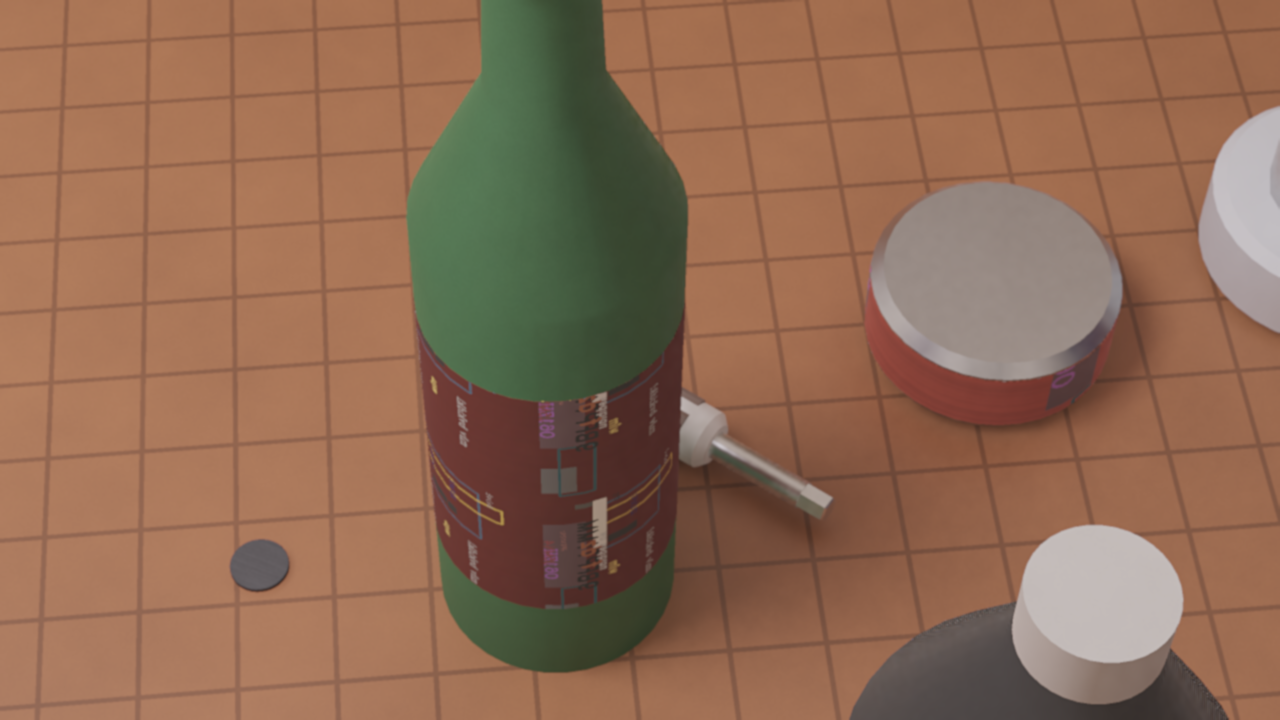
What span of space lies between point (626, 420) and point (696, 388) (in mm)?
170

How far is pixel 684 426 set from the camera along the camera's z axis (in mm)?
871

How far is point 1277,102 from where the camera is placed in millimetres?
984

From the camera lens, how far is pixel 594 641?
827 mm

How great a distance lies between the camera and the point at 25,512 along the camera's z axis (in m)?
0.87

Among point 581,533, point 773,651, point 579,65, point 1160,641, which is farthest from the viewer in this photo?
point 773,651

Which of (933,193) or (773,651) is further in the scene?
(933,193)

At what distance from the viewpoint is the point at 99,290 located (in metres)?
0.93

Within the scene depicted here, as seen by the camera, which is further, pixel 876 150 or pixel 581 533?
pixel 876 150

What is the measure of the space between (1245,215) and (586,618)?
275 mm

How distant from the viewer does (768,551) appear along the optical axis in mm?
867

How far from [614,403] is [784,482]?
151 mm

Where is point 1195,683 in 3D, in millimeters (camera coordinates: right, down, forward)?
(114, 66, 543)

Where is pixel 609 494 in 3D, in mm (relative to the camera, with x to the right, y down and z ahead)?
(-9, 39, 762)

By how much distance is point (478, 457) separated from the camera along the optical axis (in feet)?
2.46

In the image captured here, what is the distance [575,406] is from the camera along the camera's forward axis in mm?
721

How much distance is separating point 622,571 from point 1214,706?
0.28 m
